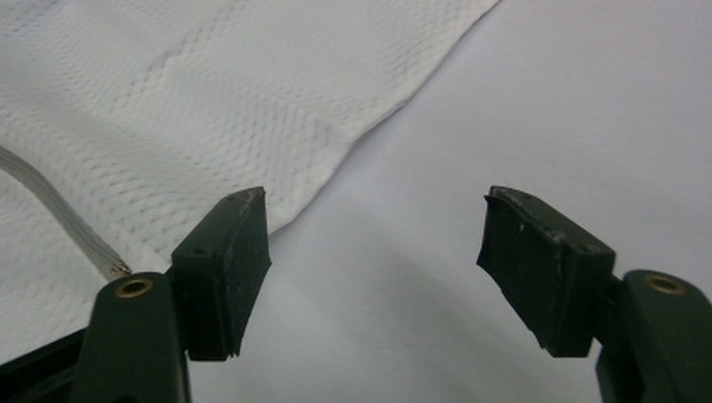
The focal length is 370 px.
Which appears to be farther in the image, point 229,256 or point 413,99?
point 413,99

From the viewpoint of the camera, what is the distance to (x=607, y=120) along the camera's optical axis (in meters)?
0.17

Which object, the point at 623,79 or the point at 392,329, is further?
the point at 623,79

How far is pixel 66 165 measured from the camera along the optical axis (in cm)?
17.1

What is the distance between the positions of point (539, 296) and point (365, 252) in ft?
0.25

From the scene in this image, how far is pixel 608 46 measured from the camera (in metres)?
0.19

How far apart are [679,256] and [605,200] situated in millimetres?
30

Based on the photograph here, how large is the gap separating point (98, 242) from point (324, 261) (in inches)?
3.93

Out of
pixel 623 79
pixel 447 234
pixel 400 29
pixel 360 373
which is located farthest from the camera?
pixel 400 29

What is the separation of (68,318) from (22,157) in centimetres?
9.5

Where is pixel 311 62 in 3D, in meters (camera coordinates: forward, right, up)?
(0.209, -0.025, 0.079)

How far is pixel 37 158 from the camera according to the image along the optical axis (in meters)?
0.18

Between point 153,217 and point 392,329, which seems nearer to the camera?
point 392,329

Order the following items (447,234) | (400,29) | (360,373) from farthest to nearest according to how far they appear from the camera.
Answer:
1. (400,29)
2. (447,234)
3. (360,373)

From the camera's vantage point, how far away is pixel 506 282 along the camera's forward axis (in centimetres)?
9.0

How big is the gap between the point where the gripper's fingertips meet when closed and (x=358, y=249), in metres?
0.04

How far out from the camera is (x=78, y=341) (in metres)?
0.06

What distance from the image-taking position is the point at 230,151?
0.586ft

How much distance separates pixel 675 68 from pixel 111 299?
247 millimetres

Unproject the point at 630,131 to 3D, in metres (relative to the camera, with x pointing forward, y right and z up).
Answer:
(0.163, 0.124, 0.031)

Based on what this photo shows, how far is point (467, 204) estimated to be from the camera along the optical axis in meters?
0.15

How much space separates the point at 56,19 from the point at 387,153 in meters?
0.27

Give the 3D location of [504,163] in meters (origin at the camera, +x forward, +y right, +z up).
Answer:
(0.160, 0.066, 0.016)

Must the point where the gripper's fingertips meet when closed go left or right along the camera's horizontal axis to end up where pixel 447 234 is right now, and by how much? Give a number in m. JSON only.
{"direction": "right", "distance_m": 0.028}

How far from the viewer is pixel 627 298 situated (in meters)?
0.06

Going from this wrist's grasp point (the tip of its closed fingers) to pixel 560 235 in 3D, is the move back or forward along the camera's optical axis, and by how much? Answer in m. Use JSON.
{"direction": "back", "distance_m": 0.038}

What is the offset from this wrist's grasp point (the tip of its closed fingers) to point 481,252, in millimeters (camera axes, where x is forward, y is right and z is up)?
(-5, 28, -9)
